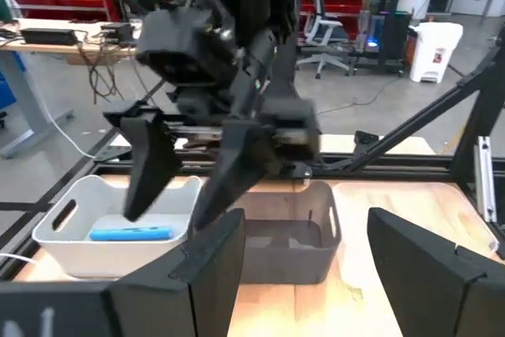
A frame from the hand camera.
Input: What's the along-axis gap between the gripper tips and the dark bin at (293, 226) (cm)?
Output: 34.8 centimeters
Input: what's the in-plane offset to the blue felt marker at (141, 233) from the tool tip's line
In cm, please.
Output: Left 22.3 centimeters / down 18.8 centimeters
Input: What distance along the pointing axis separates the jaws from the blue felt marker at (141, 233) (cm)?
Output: 29.8 centimeters
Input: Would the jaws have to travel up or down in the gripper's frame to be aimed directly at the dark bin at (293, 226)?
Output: Down
